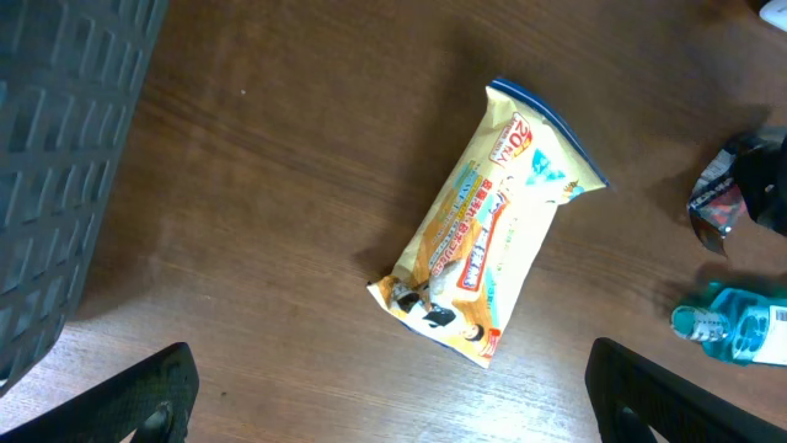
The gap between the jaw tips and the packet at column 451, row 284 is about 8.0 inches.
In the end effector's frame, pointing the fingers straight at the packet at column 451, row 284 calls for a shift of 1.7 inches right and 3.9 inches down.
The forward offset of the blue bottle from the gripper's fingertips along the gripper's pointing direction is 8.6 inches.
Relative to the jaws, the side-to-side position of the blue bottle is 12.6 inches right.
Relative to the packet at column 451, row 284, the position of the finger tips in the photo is lower.
